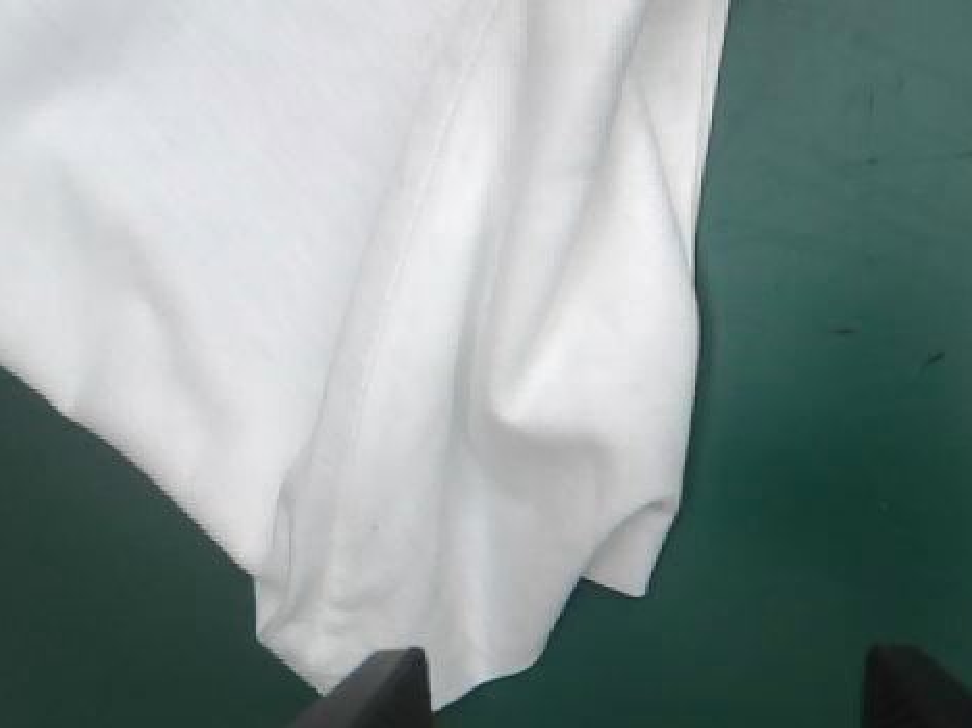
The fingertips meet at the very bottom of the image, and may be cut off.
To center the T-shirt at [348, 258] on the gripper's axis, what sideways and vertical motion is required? Lining up the fingers on the T-shirt at [348, 258] means moving them 65 mm left and 31 mm up.
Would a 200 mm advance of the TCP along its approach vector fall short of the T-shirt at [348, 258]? No
